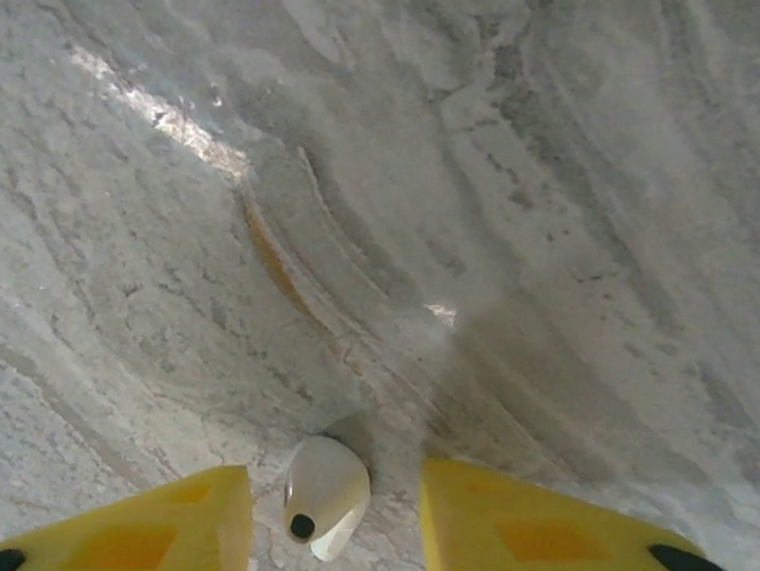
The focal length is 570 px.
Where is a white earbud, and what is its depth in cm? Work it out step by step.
Location: (325, 499)
Endpoints: (293, 539), (350, 450)
Size in the image = √((350 − 293)² + (539 − 450)²) = 106 px
True size ≈ 1.7 cm
Depth = focal length × true size ÷ size in the image = 570 × 1.7 ÷ 106 = 9.1 cm
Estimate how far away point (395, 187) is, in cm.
7.2
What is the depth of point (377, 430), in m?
0.094
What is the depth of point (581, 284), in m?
0.074
